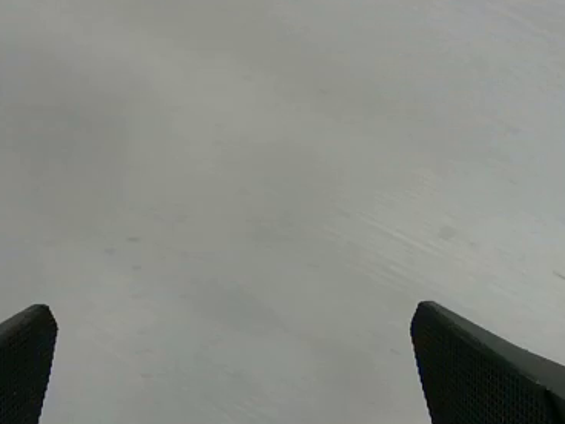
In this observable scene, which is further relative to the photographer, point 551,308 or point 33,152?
point 33,152

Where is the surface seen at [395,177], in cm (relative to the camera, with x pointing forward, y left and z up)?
(33.3, -6.0, 1.8)

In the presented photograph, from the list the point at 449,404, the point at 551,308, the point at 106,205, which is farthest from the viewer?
the point at 106,205

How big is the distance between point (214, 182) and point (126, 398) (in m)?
0.130

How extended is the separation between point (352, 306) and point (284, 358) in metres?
0.046

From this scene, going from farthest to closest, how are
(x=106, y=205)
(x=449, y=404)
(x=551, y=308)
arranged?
(x=106, y=205) → (x=551, y=308) → (x=449, y=404)

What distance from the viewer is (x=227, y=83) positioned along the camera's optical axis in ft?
1.135

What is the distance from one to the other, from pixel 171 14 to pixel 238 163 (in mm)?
99

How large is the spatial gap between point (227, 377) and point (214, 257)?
6.6 cm

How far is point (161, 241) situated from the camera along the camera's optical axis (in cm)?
33.6

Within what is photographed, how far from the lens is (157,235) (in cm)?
33.7

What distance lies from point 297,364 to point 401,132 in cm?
13.8

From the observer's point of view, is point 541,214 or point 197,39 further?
point 197,39

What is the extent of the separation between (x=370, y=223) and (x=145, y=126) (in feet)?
0.456

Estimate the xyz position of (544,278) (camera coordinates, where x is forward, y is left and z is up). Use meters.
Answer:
(0.321, -0.135, -0.035)

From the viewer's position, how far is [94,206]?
0.341m

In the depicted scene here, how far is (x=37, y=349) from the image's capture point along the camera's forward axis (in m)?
0.133

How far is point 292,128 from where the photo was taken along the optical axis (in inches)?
13.39

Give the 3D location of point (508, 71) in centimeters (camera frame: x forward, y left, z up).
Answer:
(33.7, -12.1, 7.5)

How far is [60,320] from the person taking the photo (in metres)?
0.334

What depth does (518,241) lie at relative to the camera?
0.324 m

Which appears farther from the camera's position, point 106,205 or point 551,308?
point 106,205

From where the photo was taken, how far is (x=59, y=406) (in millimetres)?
327
